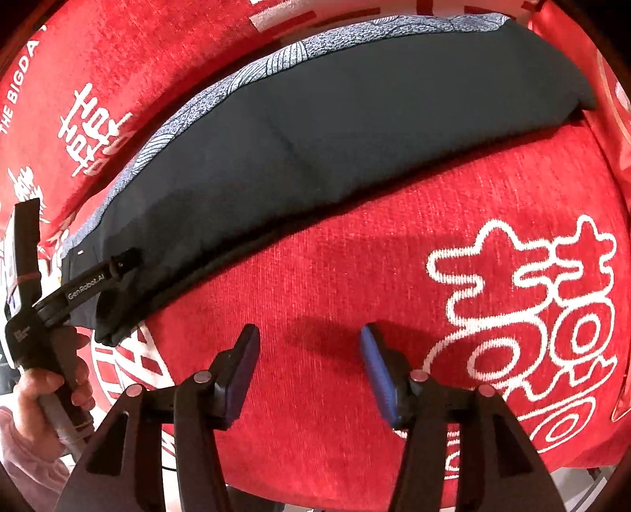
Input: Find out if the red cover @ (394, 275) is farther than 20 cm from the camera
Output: no
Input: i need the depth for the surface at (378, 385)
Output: The depth is 8.3 cm.
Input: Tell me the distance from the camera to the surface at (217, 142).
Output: About 16.0 cm from the camera.
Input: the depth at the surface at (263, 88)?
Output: The surface at (263, 88) sits about 15.0 cm away.
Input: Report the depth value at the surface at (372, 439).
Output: I'd say 12.2 cm.
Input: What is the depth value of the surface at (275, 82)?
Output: About 14.7 cm.
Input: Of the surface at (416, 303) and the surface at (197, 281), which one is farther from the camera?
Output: The surface at (197, 281).
